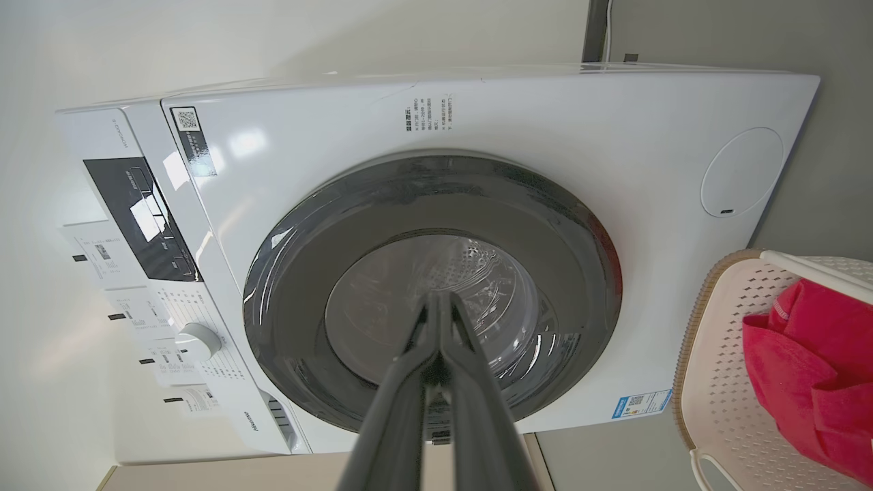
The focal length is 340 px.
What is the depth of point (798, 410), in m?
0.36
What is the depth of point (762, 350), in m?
0.40
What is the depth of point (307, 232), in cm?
36.9
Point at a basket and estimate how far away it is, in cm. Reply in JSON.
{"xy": [732, 437], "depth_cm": 44.5}
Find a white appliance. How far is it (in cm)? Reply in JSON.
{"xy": [580, 178], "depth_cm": 41.2}
